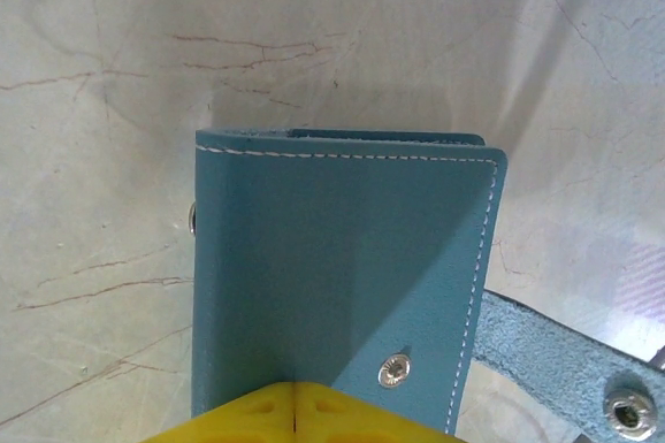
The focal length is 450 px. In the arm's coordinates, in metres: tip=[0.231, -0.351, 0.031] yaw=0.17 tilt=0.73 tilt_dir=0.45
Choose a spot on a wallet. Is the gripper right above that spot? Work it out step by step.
Wallet: pixel (331, 269)
Going straight down, the gripper lands at: (255, 379)
Error right in the picture ≈ 0.006 m
Error up in the picture ≈ 0.029 m
Picture right, in the arm's axes = (cos(yaw), sin(yaw)) = (cos(0.17), sin(0.17)) = (0.986, 0.169)
Picture up, in the arm's axes = (-sin(yaw), cos(yaw)) = (-0.169, 0.986)
Move = error right × picture right + error up × picture up = 0.006 × (0.986, 0.169) + 0.029 × (-0.169, 0.986) = (0.001, 0.030) m
Goal = tip + move = (0.231, -0.351) + (0.001, 0.030) = (0.232, -0.321) m
Length of the move = √(0.001² + 0.030²) = 0.030 m
Lined up (within 0.02 m)? 0.030 ≥ 0.02, so no
